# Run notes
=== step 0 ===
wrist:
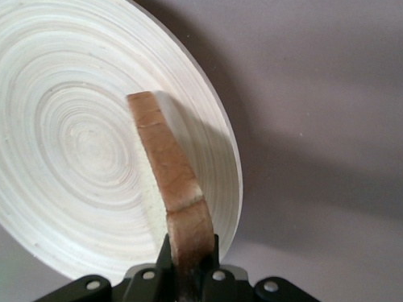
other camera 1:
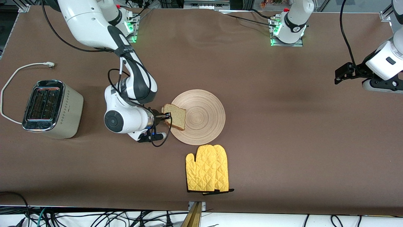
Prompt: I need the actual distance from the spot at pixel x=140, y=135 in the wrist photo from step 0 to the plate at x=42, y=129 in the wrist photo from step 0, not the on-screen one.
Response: 14.1 centimetres.

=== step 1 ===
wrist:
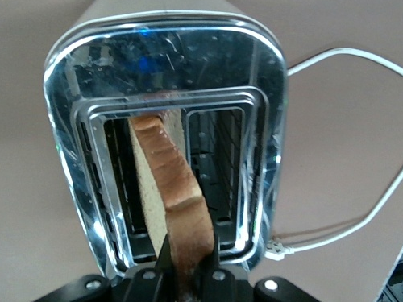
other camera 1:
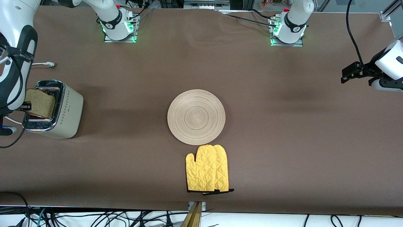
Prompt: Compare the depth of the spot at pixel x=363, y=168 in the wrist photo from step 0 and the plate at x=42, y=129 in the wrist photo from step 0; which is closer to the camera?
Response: The spot at pixel x=363, y=168 in the wrist photo from step 0.

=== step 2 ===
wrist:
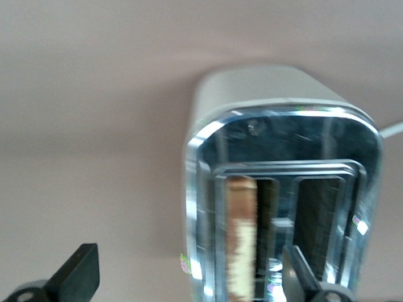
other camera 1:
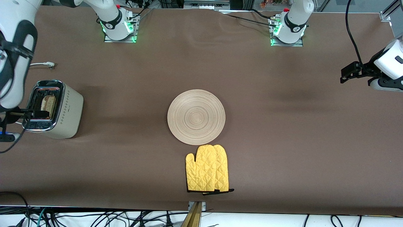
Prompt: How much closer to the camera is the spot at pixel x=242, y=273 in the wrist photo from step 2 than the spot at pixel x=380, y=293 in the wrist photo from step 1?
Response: 46.7 centimetres.

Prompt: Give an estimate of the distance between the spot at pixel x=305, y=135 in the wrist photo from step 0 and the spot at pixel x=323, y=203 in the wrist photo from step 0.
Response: 6.0 centimetres.

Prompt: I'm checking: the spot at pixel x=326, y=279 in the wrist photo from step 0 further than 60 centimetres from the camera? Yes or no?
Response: No.

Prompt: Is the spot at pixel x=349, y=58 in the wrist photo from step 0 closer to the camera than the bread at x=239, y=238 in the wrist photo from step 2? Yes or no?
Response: Yes.

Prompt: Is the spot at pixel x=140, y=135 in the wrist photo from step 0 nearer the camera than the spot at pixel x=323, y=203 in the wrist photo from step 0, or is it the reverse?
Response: The spot at pixel x=140, y=135 in the wrist photo from step 0.

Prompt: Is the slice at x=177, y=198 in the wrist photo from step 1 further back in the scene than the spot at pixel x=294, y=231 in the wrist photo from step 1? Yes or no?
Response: No.

